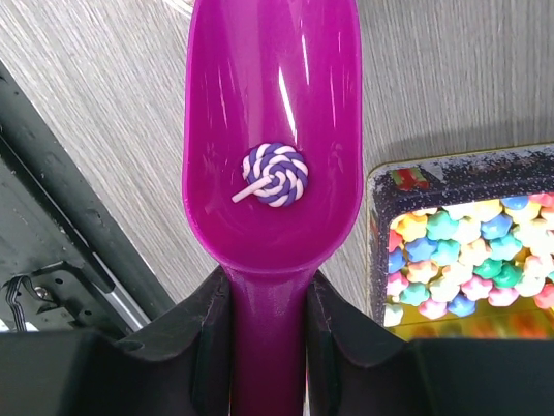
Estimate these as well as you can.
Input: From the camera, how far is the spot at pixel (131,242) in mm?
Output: Looking through the camera, the spot at pixel (131,242) is about 312 mm away.
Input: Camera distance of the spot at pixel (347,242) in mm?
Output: The camera's distance to the spot at pixel (347,242) comes out to 319 mm.
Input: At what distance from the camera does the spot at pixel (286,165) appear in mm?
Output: The range from the camera to the spot at pixel (286,165) is 134 mm.
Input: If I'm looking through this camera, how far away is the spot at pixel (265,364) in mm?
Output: The camera's distance to the spot at pixel (265,364) comes out to 118 mm.
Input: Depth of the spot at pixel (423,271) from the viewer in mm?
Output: The spot at pixel (423,271) is at a depth of 313 mm.
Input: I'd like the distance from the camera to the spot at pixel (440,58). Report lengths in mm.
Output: The distance from the camera to the spot at pixel (440,58) is 240 mm.
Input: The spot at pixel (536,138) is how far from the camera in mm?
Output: From where the picture was taken, the spot at pixel (536,138) is about 271 mm away.
